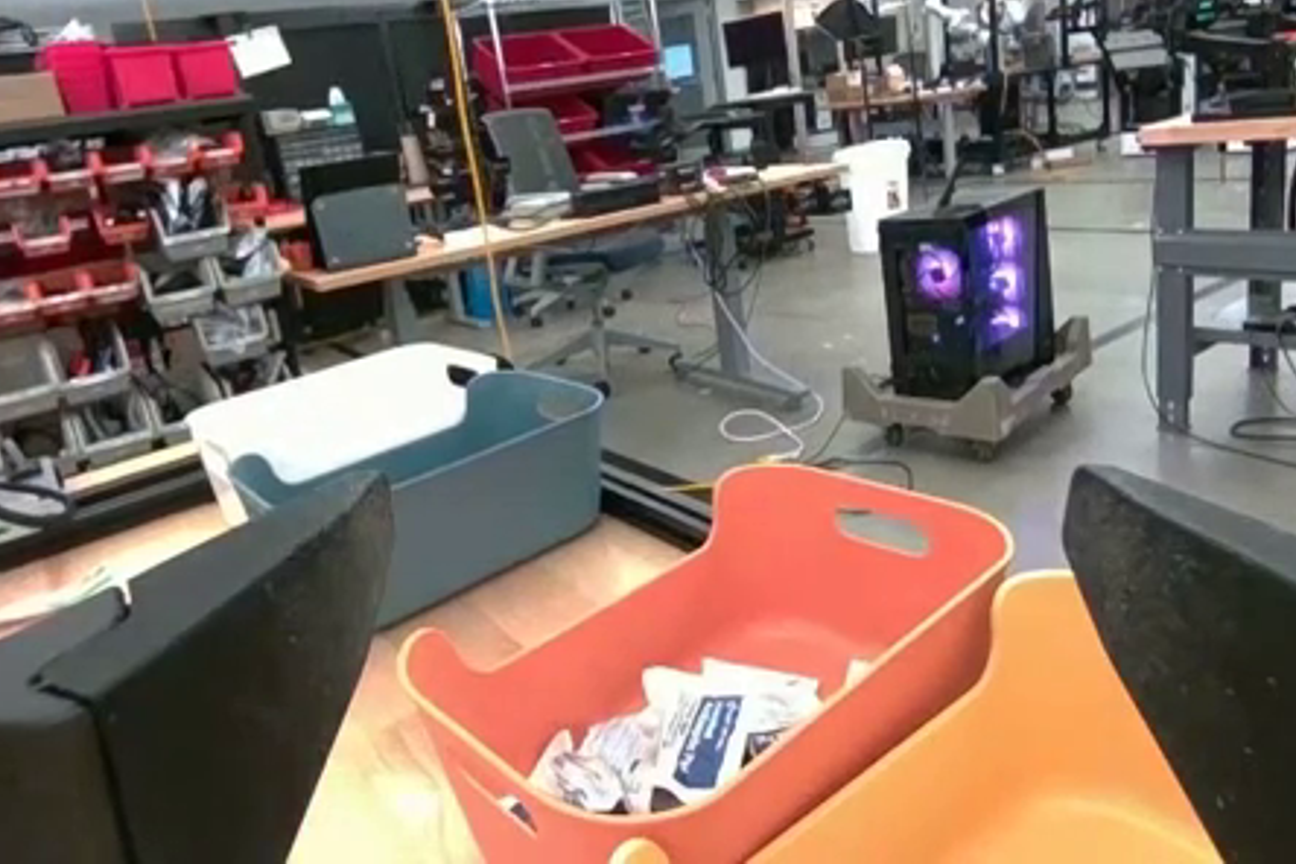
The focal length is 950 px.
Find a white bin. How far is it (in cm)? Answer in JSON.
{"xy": [354, 410], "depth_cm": 69.3}
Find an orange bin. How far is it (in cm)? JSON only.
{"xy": [795, 599], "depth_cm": 43.8}
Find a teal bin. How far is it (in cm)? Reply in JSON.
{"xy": [491, 480], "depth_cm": 52.0}
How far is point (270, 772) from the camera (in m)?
0.08
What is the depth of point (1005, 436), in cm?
245.2
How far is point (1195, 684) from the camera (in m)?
0.09
